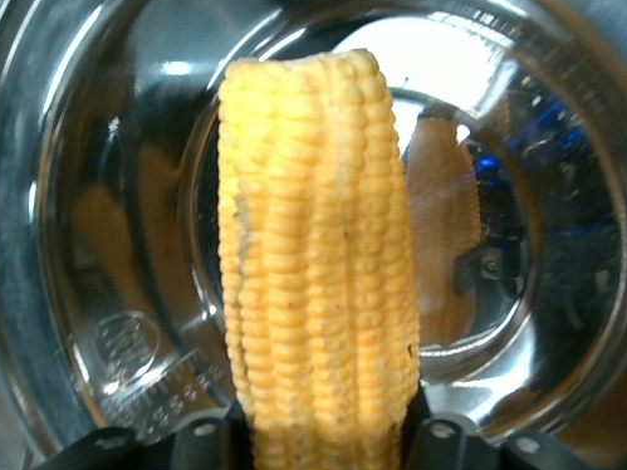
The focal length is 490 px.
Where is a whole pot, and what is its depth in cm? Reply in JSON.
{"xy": [588, 62], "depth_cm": 14.7}
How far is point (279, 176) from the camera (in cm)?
10.5
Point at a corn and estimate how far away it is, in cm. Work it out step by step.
Position in the image: (323, 322)
Edge pixels: (224, 291), (413, 278)
Span in the image = √((413 - 224)² + (291 - 278)²) = 189 px
Physical span ≈ 4.6 cm
Distance from the camera = focal length · physical span / span in the image = 490 · 4.6 / 189 = 11.9 cm
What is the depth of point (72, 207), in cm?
18.9
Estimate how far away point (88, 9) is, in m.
0.156
